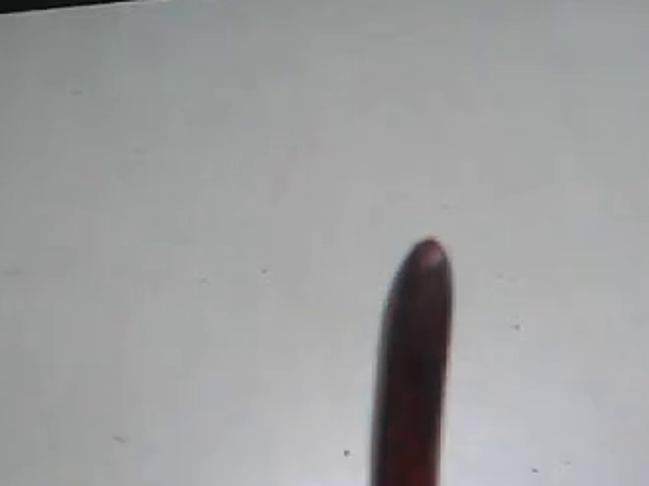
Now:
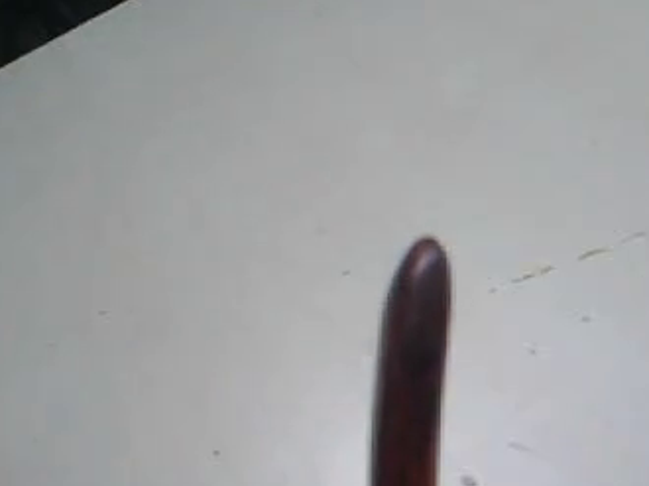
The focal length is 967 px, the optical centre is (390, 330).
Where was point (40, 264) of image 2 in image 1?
[208, 203]
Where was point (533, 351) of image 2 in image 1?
out of view
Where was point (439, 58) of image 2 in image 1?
out of view
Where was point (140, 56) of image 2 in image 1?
[354, 44]
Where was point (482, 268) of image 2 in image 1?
[648, 383]
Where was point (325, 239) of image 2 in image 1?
[496, 292]
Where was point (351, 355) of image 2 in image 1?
[497, 415]
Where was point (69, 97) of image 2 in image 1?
[275, 55]
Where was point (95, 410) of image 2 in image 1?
[229, 365]
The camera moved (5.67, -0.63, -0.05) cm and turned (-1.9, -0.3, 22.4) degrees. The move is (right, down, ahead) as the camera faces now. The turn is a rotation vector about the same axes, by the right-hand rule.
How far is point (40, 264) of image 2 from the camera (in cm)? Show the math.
Same point in image 1: (208, 203)
Lens distortion: small
With the camera's turn undone = (208, 203) rotated by (1.9, 0.3, -22.4) degrees = (172, 250)
Disparity in x = 172 - 40 = 132 px
Pixels from centre = 172 - 390 = -218 px
Depth = (focal length * move right - pixels from centre * move ahead) / disparity = (967 * 5.67 - (-218) * (-0.05)) / 132 = (5482.89 - 10.9) / 132 = 5471.99 / 132 = 41.5 cm
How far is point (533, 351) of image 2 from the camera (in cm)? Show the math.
Same point in image 1: out of view, so can't triangulate
Estimated depth ≈ 30.0 cm
